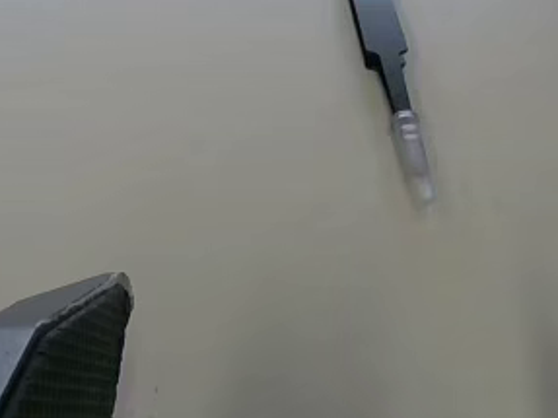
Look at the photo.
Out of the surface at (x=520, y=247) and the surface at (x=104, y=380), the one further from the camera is the surface at (x=520, y=247).
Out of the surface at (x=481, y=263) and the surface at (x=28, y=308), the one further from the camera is the surface at (x=481, y=263).
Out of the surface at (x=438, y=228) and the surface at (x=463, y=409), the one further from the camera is the surface at (x=438, y=228).
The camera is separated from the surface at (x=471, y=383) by 12 cm.
